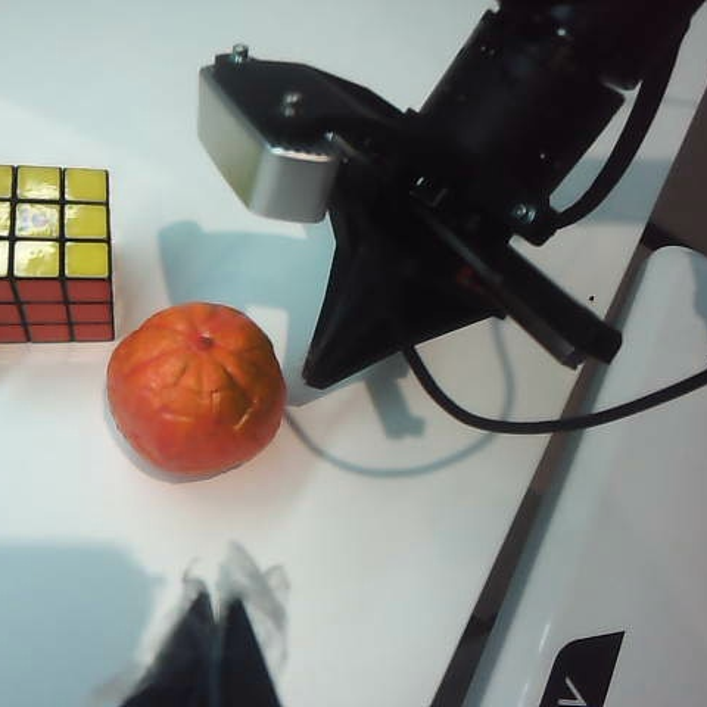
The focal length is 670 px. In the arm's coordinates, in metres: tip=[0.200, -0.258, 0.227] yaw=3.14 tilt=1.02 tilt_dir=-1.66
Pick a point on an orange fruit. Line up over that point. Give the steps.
Orange fruit: pixel (198, 391)
Going straight down, the gripper lands at: (182, 687)
Error right in the picture ~ -0.005 m (as if seen from straight overhead; perspective puts the point's pixel right of the landing spot)
Error up in the picture ~ 0.096 m
Picture right, in the arm's axes = (cos(yaw), sin(yaw)) = (cos(3.14), sin(3.14)) = (-1.000, 0.002)
Picture up, in the arm's axes = (-sin(yaw), cos(yaw)) = (-0.002, -1.000)
Move = error right * picture right + error up * picture up = -0.005 * (-1.000, 0.002) + 0.096 * (-0.002, -1.000) = (0.005, -0.096) m
Goal = tip + move = (0.200, -0.258) + (0.005, -0.096) = (0.205, -0.354) m
Length of the move = sqrt(0.005**2 + (-0.096)**2) = 0.096 m
Lined up already (within 0.02 m)? 0.096 >= 0.02, so no
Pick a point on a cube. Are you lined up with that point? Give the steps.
Cube: pixel (37, 221)
Going straight down, the gripper lands at: (182, 687)
Error right in the picture ~ -0.076 m
Error up in the picture ~ 0.166 m
Picture right, in the arm's axes = (cos(yaw), sin(yaw)) = (cos(3.14), sin(3.14)) = (-1.000, 0.002)
Picture up, in the arm's axes = (-sin(yaw), cos(yaw)) = (-0.002, -1.000)
Move = error right * picture right + error up * picture up = -0.076 * (-1.000, 0.002) + 0.166 * (-0.002, -1.000) = (0.076, -0.166) m
Goal = tip + move = (0.200, -0.258) + (0.076, -0.166) = (0.276, -0.424) m
Length of the move = sqrt(0.076**2 + (-0.166)**2) = 0.183 m
Lined up (within 0.02 m)? 0.183 >= 0.02, so no
